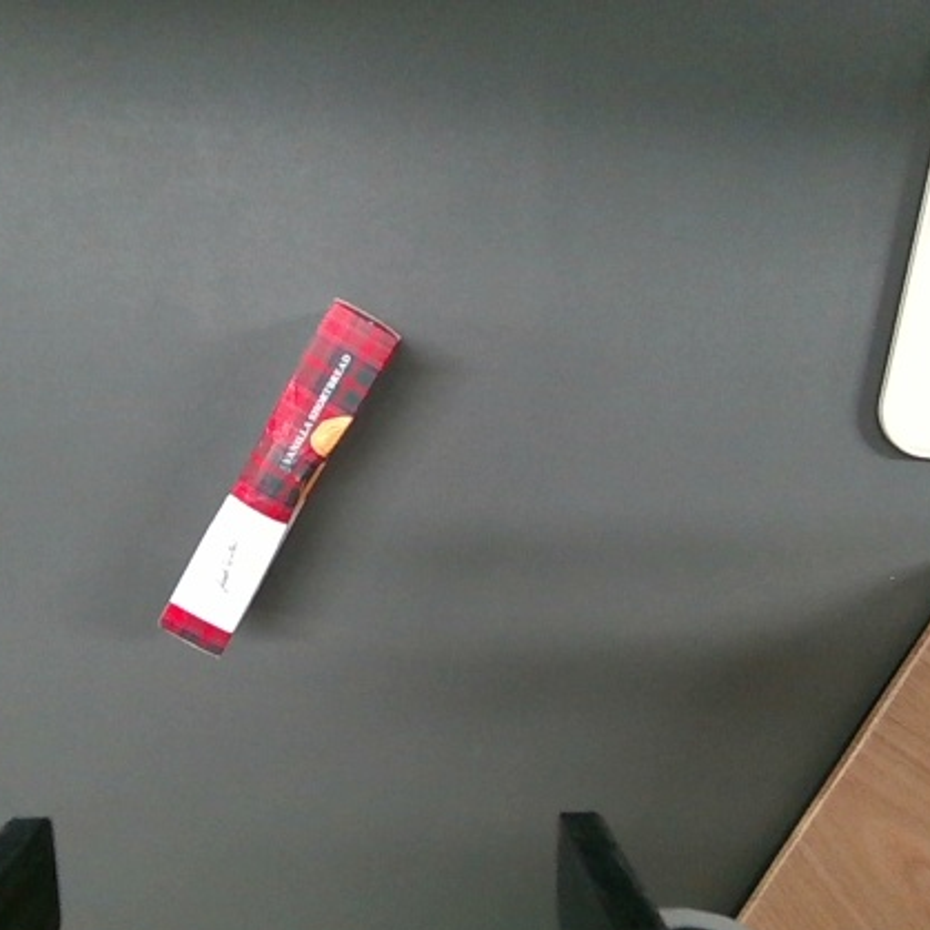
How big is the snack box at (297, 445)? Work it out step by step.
Actual size ≈ 21.0 cm
Opposite edges: (189, 642), (369, 315)
Size in the image = √((369 − 189)² + (642 − 315)²) = 373 px
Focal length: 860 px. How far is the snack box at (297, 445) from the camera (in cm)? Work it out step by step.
Depth = focal length × actual size ÷ size in the image = 860 × 21.0 ÷ 373 = 48.4 cm
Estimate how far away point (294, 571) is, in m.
0.572
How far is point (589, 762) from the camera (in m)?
0.608
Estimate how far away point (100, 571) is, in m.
0.569
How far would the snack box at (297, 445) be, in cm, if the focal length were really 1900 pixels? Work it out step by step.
Depth = focal length × actual size ÷ size in the image = 1900 × 21.0 ÷ 373 = 107.0 cm
